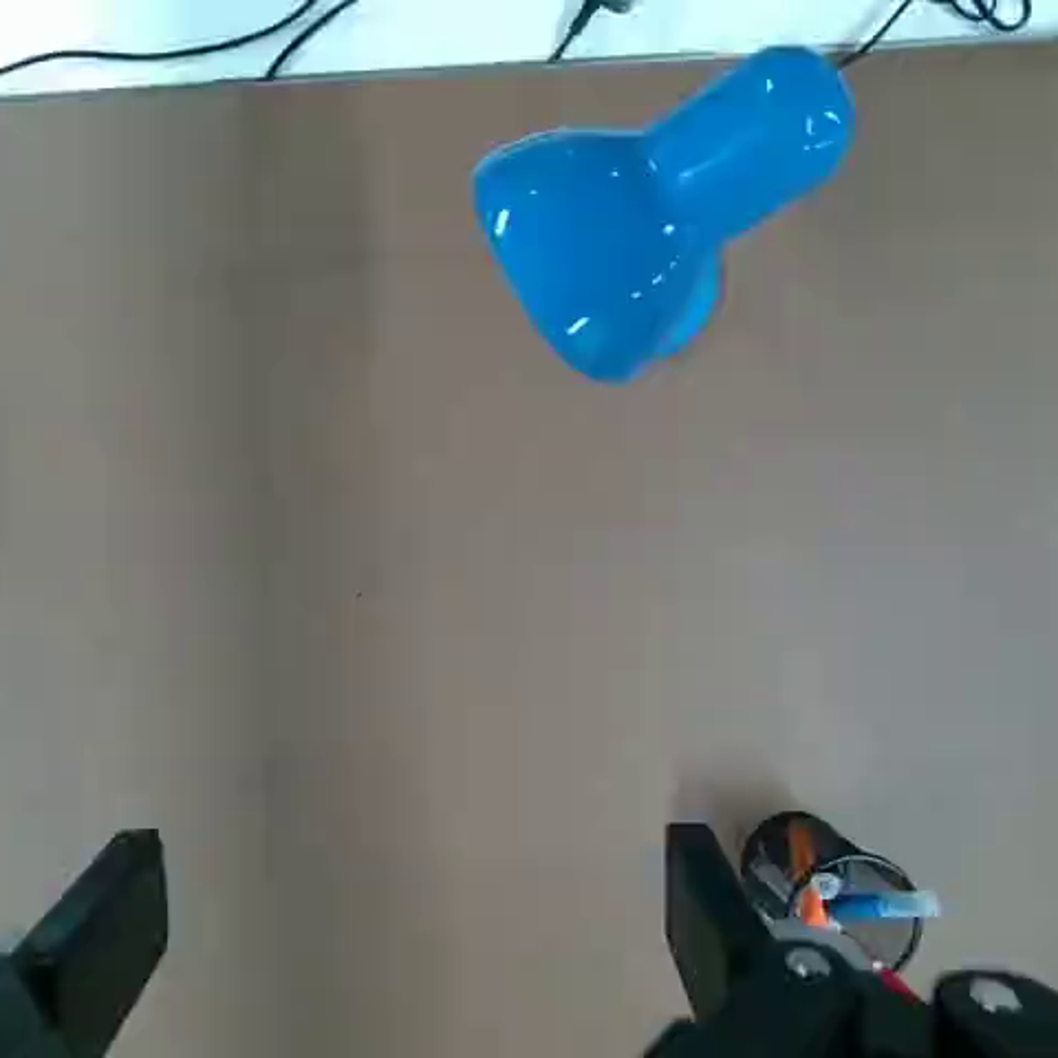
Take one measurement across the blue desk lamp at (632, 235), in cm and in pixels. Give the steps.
Physical span ≈ 12.8 cm
Opposite edges: (513, 285), (846, 146)
Span in pixels = √((846 - 513)² + (285 - 146)²) = 361 px
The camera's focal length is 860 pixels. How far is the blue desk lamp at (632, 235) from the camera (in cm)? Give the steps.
Depth = focal length × physical span / span in pixels = 860 × 12.8 / 361 = 30.5 cm
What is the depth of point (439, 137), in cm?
63.0
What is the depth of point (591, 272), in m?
0.327
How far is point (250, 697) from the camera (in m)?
0.625
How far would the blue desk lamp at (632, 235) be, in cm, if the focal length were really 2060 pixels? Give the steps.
Depth = focal length × physical span / span in pixels = 2060 × 12.8 / 361 = 73.0 cm
